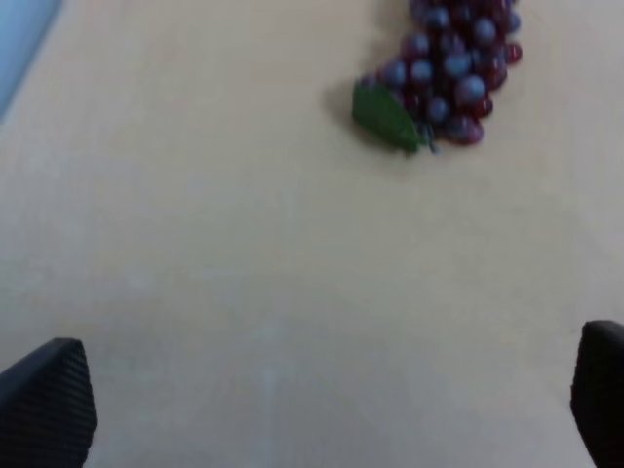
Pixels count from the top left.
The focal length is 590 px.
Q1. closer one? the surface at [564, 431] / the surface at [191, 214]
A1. the surface at [564, 431]

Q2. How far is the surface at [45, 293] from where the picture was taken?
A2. 366 mm

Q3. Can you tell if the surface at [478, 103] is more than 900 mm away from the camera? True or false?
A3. false

